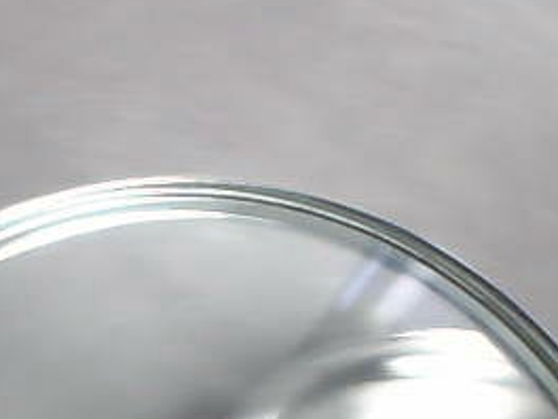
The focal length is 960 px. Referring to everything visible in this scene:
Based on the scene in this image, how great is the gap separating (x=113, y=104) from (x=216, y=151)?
6.3 centimetres

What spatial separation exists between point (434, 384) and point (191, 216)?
0.054m

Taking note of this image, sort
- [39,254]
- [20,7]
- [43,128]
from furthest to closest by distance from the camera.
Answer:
[20,7] → [43,128] → [39,254]

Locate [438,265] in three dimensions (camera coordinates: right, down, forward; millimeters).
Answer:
(29, 10, 179)

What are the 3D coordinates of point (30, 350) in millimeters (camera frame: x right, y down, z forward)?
(-44, 25, 167)

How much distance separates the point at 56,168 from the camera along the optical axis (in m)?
0.490

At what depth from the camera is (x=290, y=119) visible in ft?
1.715

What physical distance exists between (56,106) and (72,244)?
0.354 metres

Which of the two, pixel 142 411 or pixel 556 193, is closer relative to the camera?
pixel 142 411

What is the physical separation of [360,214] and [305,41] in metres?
0.386

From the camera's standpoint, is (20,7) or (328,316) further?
(20,7)

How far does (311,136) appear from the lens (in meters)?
0.518

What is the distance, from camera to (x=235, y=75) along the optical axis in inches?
21.11

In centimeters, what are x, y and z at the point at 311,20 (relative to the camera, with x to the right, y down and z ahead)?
(1.8, -10.7, 56.4)

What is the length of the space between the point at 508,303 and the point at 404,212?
12.68 inches

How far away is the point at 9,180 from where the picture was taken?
0.483 m

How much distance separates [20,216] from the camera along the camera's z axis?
0.172 m

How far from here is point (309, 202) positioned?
0.591 ft

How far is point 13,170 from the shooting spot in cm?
48.7

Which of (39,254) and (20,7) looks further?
(20,7)

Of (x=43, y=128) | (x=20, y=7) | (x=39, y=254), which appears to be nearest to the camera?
(x=39, y=254)

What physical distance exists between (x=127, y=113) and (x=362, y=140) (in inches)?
4.93

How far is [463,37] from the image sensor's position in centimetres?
56.8
